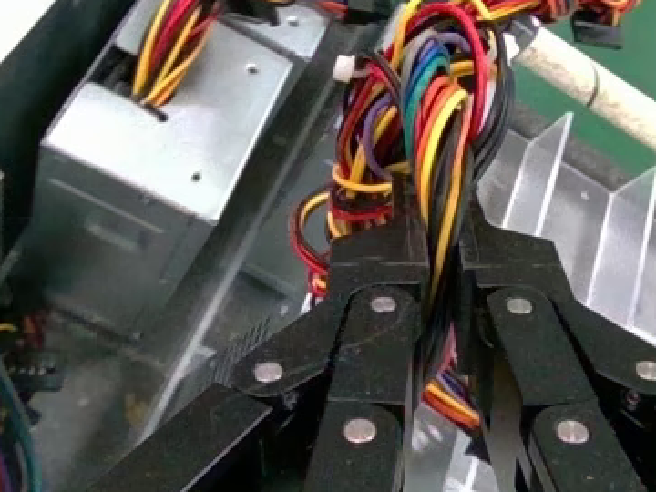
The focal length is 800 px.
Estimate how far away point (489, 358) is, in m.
0.11
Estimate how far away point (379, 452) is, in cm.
8.5
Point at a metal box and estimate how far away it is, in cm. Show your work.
Pixel: (137, 170)
Edges: (54, 123), (222, 207)
Span in the image = √((222 - 54)² + (207 - 123)²) = 188 px
Physical span ≈ 5.9 cm
Depth = focal length × physical span / span in the image = 800 × 5.9 / 188 = 25.1 cm
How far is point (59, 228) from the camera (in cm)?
29.1
